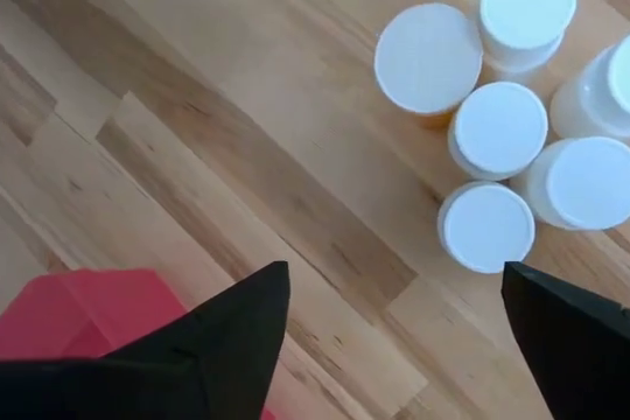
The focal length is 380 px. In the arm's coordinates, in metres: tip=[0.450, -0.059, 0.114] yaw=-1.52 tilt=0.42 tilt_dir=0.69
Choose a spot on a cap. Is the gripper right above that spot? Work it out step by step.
Cap: pixel (484, 222)
Going straight down, the gripper lands at: (435, 235)
Offset right in the picture ≈ 0.026 m
Offset up in the picture ≈ 0.013 m
Picture right, in the arm's axes = (cos(yaw), sin(yaw)) = (cos(-1.52), sin(-1.52)) = (0.051, -0.999)
Picture up, in the arm's axes = (-sin(yaw), cos(yaw)) = (0.999, 0.051)
Move = offset right · picture right + offset up · picture up = 0.026 · (0.051, -0.999) + 0.013 · (0.999, 0.051) = (0.014, -0.025) m
New position = tip + move = (0.450, -0.059) + (0.014, -0.025) = (0.464, -0.084) m
Length of the move = √(0.014² + (-0.025)²) = 0.029 m
Lined up (within 0.02 m)? 0.029 ≥ 0.02, so no
